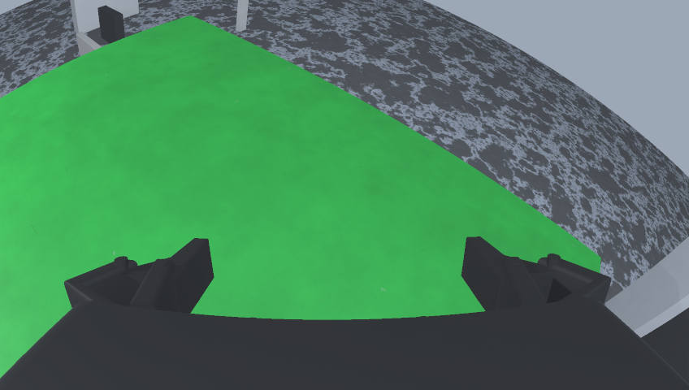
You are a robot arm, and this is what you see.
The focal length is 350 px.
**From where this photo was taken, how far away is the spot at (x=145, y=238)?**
22.6 centimetres from the camera.

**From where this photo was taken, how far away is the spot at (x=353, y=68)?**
218.7 centimetres from the camera.

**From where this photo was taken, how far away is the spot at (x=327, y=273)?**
24.5 centimetres from the camera.

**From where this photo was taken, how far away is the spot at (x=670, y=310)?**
85.3 centimetres from the camera.

